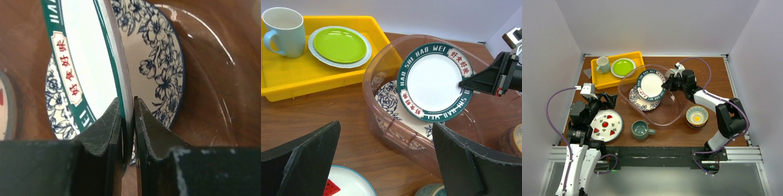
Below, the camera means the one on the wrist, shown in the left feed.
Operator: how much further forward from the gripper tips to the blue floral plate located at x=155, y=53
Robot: Roughly 10.6 centimetres.
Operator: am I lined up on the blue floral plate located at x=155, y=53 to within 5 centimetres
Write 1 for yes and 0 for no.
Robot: 0
